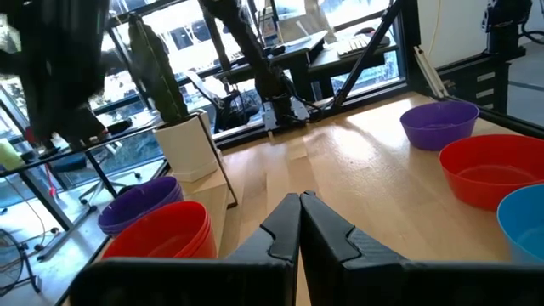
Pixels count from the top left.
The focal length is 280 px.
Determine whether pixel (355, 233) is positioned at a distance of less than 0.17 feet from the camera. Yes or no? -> no
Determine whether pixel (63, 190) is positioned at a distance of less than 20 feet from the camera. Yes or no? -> yes
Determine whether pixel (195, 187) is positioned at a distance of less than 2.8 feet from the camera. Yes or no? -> yes
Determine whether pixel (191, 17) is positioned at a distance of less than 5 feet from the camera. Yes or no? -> no
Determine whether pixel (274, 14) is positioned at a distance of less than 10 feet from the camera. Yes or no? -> yes
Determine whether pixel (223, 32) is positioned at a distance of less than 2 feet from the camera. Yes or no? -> no
